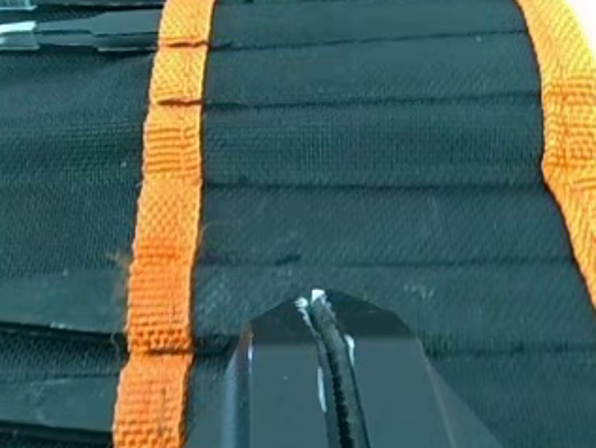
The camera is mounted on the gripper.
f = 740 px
point column 93, row 196 z-depth ... 13 cm
sensor-to-point column 350, row 330 distance ... 8 cm
point column 91, row 288 camera depth ... 11 cm
point column 258, row 48 depth estimate ... 15 cm
farther object (point column 425, row 324 | point column 10, row 170) ... Point column 10, row 170
lens-to-point column 153, row 437 distance ... 10 cm
straight-line distance point column 350, row 330 to point column 91, row 288 ... 5 cm
